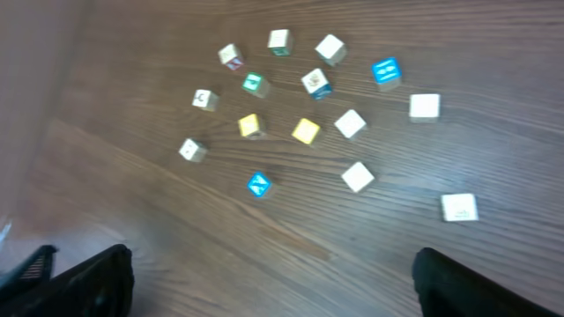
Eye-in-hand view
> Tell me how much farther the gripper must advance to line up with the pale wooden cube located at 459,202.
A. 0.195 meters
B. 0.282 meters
A. 0.195 meters
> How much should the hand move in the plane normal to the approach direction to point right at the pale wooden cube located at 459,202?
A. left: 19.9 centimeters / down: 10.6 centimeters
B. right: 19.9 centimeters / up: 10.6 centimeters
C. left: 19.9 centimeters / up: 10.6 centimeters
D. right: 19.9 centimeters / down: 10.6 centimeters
D. right: 19.9 centimeters / down: 10.6 centimeters
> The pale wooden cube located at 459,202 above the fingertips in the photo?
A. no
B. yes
B. yes
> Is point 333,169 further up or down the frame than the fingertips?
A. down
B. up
B. up
